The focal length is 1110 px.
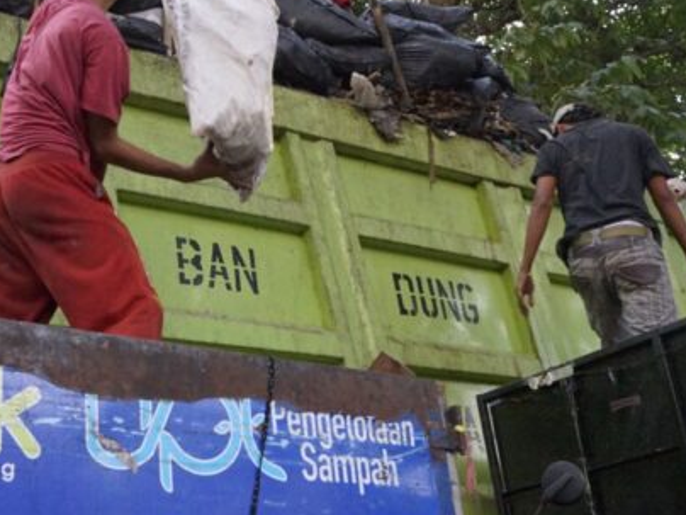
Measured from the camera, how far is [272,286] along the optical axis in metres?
3.46

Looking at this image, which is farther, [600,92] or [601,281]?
[600,92]

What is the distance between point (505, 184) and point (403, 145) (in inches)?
22.9

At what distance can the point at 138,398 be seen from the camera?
179 cm

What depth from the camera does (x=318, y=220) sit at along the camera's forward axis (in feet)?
12.0

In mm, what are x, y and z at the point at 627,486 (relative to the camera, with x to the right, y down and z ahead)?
(789, 639, 3282)

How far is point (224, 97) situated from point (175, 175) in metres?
0.21

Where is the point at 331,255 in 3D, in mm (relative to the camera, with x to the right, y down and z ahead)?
(-37, -6, 3611)

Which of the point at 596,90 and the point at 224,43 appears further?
the point at 596,90

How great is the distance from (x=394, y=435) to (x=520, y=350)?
212 centimetres

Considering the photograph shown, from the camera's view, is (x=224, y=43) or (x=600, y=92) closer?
(x=224, y=43)

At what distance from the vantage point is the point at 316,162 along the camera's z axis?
3.77 meters

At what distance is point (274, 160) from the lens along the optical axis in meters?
3.68

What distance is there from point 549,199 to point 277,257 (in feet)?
3.89

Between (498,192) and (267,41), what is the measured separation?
2077 mm

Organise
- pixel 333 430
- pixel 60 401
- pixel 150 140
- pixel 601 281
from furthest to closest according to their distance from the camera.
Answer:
pixel 601 281 → pixel 150 140 → pixel 333 430 → pixel 60 401

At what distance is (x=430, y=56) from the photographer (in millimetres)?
4441

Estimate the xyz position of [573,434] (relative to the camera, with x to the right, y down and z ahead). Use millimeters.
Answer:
(678, 522, 3454)

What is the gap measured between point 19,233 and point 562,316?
8.52 ft

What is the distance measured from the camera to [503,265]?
4260 millimetres

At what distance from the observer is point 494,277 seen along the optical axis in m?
4.24

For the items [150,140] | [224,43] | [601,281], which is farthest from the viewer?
[601,281]

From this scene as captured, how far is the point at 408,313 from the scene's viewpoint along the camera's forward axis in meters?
3.77
